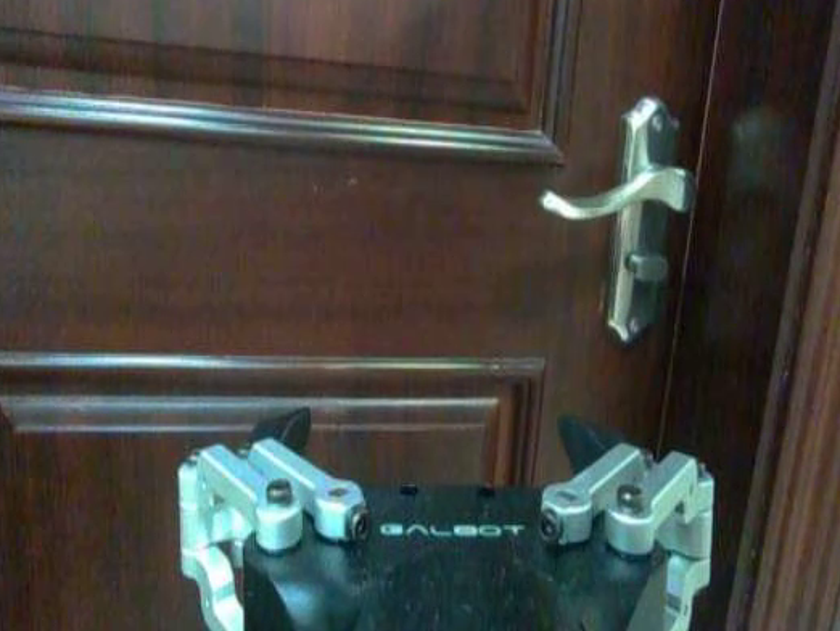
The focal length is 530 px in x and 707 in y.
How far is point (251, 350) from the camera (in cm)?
41.7
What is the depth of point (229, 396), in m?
0.421
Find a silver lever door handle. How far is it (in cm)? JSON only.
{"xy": [668, 185], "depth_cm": 38.6}
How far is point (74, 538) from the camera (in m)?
0.424
